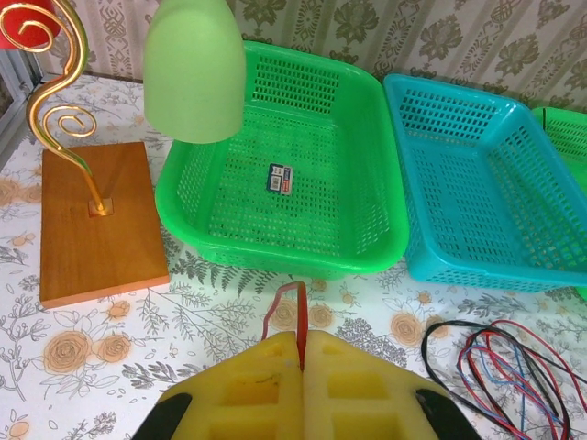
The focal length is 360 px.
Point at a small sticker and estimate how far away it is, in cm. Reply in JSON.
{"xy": [280, 179], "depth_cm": 51.4}
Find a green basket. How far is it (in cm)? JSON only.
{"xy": [316, 114], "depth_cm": 61.4}
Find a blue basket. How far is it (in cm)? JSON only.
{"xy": [498, 206], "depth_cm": 58.2}
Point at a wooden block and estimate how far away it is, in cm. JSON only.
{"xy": [94, 257], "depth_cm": 37.7}
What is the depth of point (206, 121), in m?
0.279
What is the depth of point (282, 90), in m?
0.587
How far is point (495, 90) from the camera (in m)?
0.633
